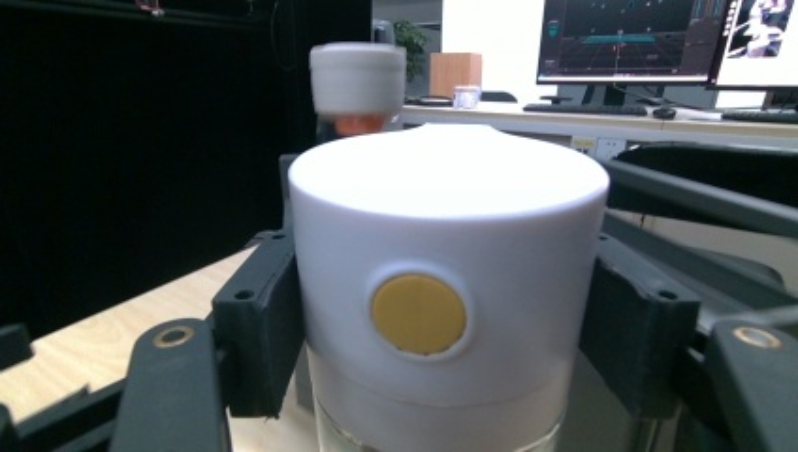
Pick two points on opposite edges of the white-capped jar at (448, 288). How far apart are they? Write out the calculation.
Real size ≈ 5.3 cm
Edge pixels: (302, 288), (588, 288)
Size in the image = 588 - 302 = 286 px
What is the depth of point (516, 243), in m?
0.061
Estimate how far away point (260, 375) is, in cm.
7.3
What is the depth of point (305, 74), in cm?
162.8
